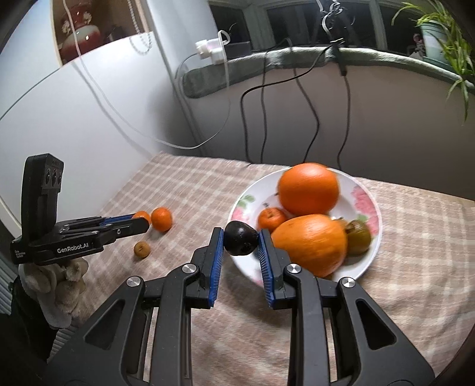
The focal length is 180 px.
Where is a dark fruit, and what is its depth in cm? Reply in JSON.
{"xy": [240, 243], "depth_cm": 11.7}
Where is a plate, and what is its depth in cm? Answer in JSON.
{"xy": [371, 208], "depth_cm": 17.0}
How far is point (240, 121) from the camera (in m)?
0.475
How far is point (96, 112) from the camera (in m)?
0.332
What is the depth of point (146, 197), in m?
0.364
